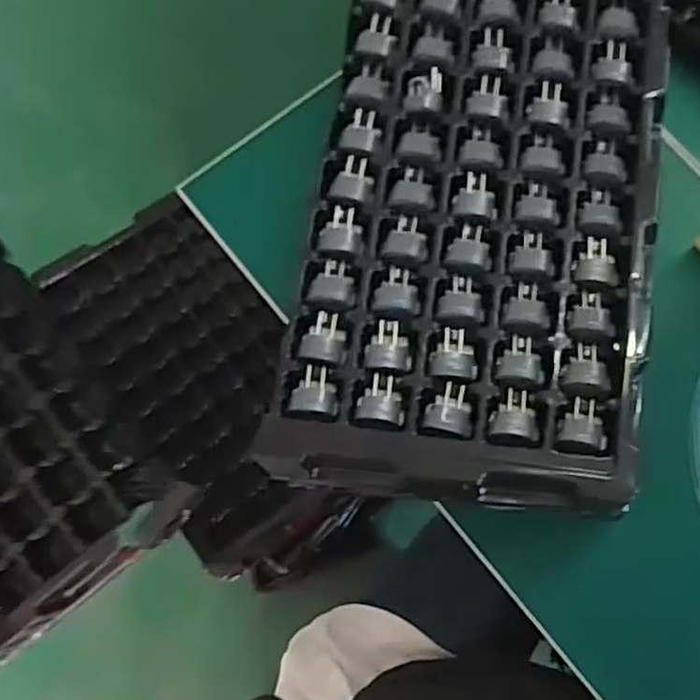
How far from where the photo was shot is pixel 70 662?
1112 millimetres

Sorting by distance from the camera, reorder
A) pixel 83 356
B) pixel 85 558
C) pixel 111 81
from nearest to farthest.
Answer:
pixel 85 558 → pixel 83 356 → pixel 111 81

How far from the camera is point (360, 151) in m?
0.421

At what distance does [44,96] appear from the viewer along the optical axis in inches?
60.03

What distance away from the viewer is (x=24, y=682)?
1075 millimetres

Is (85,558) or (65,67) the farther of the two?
(65,67)

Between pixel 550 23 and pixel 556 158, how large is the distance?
0.292ft

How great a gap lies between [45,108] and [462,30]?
4.260ft

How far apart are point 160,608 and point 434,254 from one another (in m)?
0.997

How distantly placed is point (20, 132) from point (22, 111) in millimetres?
73

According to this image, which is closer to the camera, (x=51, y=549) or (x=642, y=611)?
(x=642, y=611)

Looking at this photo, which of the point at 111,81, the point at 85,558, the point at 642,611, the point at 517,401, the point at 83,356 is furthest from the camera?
the point at 111,81

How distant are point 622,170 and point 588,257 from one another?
60mm

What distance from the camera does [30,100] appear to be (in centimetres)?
151.2

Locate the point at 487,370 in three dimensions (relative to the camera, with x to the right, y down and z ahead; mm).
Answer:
(77, 12, 369)

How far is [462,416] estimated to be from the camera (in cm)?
37.1

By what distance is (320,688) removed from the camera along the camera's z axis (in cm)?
48.0

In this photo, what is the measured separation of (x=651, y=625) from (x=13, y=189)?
1.281 m

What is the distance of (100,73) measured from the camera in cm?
160.0

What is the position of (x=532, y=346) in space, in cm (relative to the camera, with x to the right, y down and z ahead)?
(10.5, -0.1, 37.7)

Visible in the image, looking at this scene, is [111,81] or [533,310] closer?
[533,310]

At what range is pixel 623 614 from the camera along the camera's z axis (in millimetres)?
409

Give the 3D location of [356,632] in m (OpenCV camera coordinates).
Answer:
(0.007, 0.221, 0.520)
